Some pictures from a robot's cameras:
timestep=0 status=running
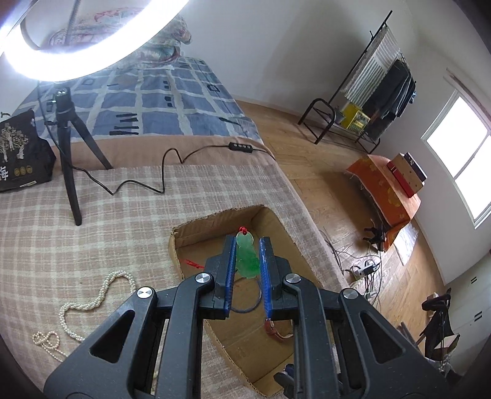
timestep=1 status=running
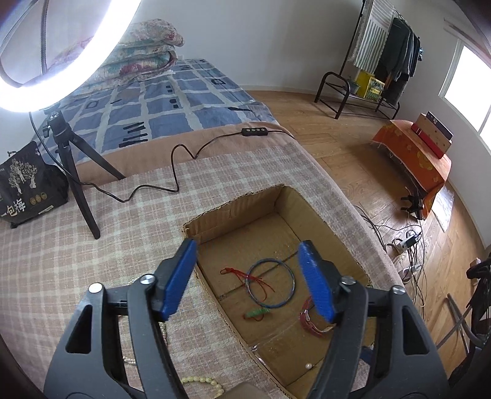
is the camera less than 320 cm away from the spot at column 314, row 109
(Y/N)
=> Y
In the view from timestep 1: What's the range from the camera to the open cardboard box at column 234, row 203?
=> 24.5 cm
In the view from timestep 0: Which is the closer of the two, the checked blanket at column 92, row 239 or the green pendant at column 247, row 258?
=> the green pendant
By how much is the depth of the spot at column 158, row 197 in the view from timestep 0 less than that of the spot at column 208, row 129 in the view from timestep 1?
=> 13.8 cm
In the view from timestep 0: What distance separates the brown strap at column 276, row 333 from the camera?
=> 21.3 cm
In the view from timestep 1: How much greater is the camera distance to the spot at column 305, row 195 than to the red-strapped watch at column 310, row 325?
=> 17.1 cm
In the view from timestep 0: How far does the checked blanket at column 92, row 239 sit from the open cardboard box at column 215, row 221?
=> 20.1 cm
